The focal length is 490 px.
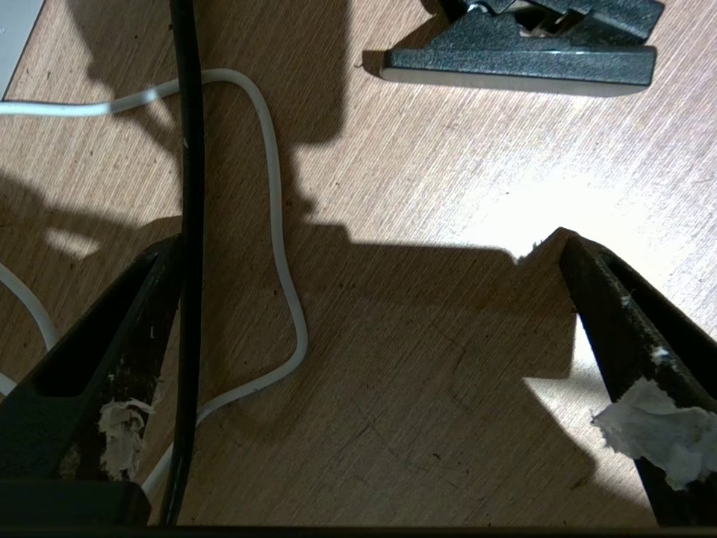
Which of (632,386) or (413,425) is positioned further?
(413,425)

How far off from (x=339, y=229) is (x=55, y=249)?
0.09 metres

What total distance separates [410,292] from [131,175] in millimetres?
88

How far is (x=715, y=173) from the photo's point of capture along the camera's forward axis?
132mm

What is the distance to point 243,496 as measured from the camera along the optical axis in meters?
0.16

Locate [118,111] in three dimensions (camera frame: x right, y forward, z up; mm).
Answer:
(-68, 132, 44)

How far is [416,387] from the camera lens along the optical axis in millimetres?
150

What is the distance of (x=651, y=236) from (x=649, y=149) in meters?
0.02

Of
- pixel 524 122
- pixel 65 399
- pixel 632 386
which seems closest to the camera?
pixel 65 399

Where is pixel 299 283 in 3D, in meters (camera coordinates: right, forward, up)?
(-0.018, 0.143, -0.004)

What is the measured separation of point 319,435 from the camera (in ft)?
0.51

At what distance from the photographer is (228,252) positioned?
140 mm

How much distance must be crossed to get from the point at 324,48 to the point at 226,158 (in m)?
0.04

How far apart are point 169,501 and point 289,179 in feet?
0.35

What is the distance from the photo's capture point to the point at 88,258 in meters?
0.14

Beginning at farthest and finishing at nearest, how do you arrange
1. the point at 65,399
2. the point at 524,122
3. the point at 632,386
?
1. the point at 524,122
2. the point at 632,386
3. the point at 65,399

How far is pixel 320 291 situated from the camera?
0.14 m

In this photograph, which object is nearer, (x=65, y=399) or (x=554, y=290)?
(x=65, y=399)

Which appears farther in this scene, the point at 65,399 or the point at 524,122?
the point at 524,122

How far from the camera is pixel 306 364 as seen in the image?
0.15 m

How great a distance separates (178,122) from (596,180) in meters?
0.12

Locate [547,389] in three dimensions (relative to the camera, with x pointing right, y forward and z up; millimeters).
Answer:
(56, 146, -36)

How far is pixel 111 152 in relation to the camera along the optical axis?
13.5cm
